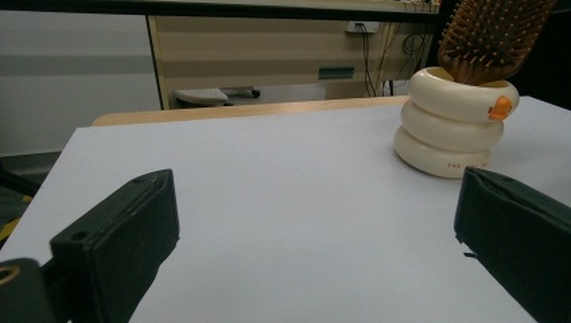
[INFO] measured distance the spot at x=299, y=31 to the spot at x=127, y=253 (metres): 1.495
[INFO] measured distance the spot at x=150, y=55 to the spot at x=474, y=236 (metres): 1.391
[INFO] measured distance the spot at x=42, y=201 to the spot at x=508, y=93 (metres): 0.421
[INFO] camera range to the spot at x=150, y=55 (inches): 48.5
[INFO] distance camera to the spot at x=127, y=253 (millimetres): 65
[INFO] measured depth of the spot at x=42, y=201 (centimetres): 24.4
